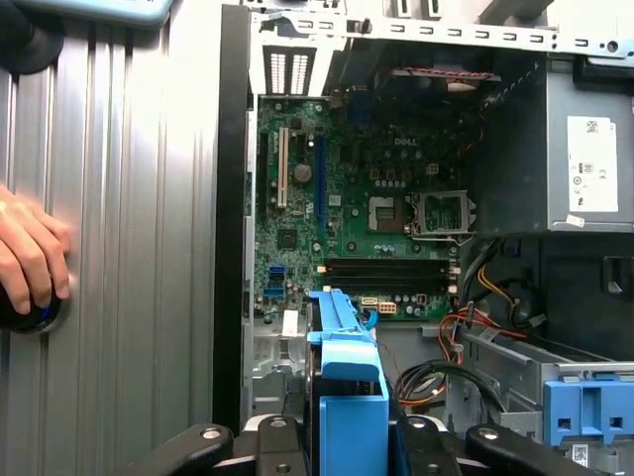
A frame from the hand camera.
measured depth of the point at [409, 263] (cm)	43.7
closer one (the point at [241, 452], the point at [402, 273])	point at [241, 452]
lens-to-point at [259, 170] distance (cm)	42.8
